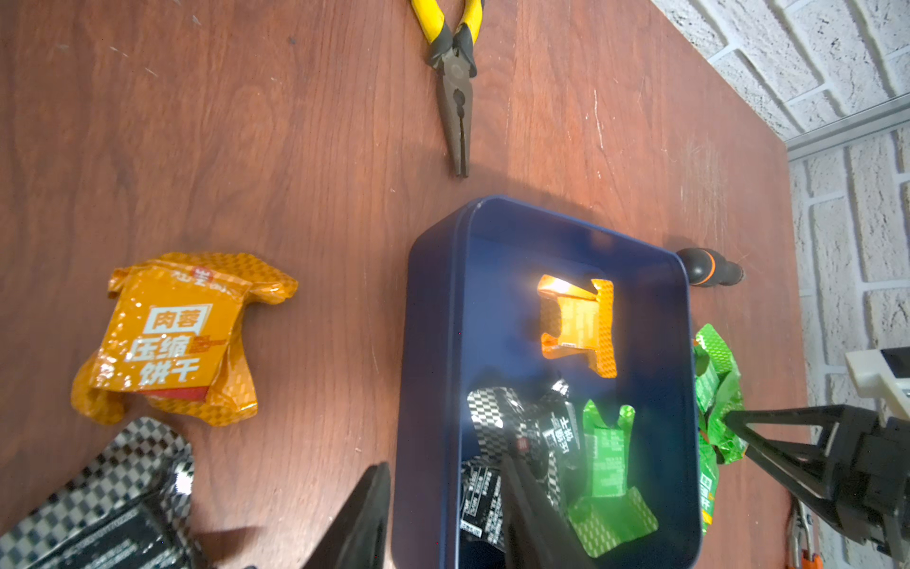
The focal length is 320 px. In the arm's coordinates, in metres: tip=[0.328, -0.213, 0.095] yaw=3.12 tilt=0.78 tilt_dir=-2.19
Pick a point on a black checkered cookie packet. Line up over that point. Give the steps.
Black checkered cookie packet: pixel (147, 457)
Spot straight below the gripper: (372, 417)
Error right in the picture ≈ -0.086 m
Error up in the picture ≈ -0.002 m
Picture right, in the arm's axes = (cos(yaw), sin(yaw)) = (cos(3.12), sin(3.12)) = (-1.000, 0.022)
Picture up, in the arm's axes = (-sin(yaw), cos(yaw)) = (-0.022, -1.000)
Move = error right * picture right + error up * picture up = -0.086 * (-1.000, 0.022) + (-0.002) * (-0.022, -1.000) = (0.086, 0.000) m
Target = tip + move = (0.328, -0.213) + (0.086, 0.000) = (0.414, -0.213) m
Length of the move = sqrt(0.086^2 + 0.000^2) = 0.086 m
Lined up before moving (within 0.02 m)? 0.086 >= 0.02, so no
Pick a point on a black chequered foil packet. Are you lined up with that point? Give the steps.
Black chequered foil packet: pixel (115, 520)
Spot straight below the gripper: (372, 417)
Error right in the picture ≈ -0.091 m
Error up in the picture ≈ -0.019 m
Picture right, in the arm's axes = (cos(yaw), sin(yaw)) = (cos(3.12), sin(3.12)) = (-1.000, 0.022)
Picture up, in the arm's axes = (-sin(yaw), cos(yaw)) = (-0.022, -1.000)
Move = error right * picture right + error up * picture up = -0.091 * (-1.000, 0.022) + (-0.019) * (-0.022, -1.000) = (0.091, 0.017) m
Target = tip + move = (0.328, -0.213) + (0.091, 0.017) = (0.419, -0.196) m
Length of the move = sqrt(0.091^2 + 0.017^2) = 0.093 m
Lined up (within 0.02 m)? 0.093 >= 0.02, so no
